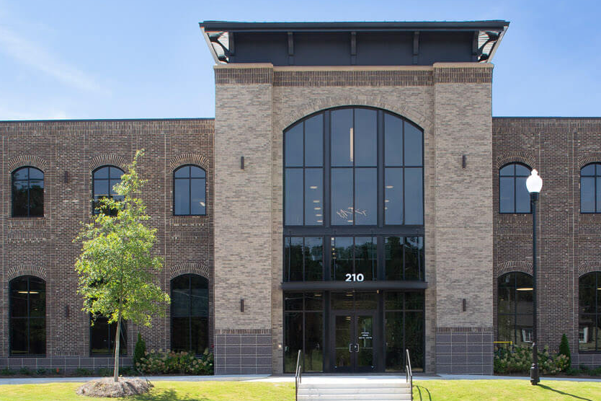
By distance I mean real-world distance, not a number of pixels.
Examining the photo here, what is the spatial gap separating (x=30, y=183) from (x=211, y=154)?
7299mm

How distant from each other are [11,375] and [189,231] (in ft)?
27.7

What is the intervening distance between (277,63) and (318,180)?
16.0 feet

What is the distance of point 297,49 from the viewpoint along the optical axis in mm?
28978

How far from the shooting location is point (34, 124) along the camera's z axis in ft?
100

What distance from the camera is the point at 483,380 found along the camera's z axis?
24.1 m

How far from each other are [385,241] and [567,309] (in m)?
7.77

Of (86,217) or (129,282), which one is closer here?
(129,282)

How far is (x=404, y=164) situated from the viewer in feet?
91.5

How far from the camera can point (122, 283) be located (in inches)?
890

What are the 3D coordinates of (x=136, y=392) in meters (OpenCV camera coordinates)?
(-4.78, 5.64, 22.60)

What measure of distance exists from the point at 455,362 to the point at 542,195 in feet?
24.9

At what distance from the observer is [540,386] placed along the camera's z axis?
22.9 meters

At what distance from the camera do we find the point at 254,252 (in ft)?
89.9

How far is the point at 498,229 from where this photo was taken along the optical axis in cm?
2879

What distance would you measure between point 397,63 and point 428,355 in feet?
36.4

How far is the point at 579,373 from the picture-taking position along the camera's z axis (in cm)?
2764

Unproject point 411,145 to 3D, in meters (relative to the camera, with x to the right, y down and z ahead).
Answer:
(4.22, -2.08, 27.93)

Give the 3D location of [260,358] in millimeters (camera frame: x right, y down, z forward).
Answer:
(-1385, 5650, 27102)

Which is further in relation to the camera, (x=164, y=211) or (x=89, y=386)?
(x=164, y=211)
